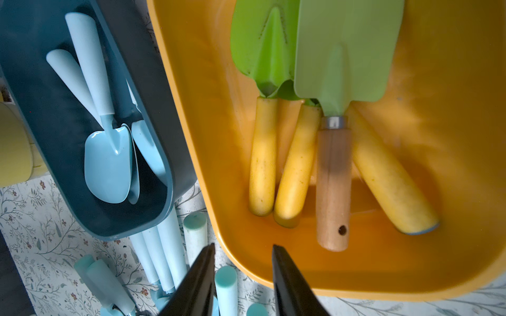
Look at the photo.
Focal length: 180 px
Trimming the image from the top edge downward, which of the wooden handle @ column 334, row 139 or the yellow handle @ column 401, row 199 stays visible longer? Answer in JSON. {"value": "the yellow handle"}
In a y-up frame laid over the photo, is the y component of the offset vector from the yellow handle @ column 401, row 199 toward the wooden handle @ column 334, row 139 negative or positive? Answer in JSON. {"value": "positive"}
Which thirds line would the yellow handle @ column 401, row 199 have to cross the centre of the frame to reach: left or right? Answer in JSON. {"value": "left"}
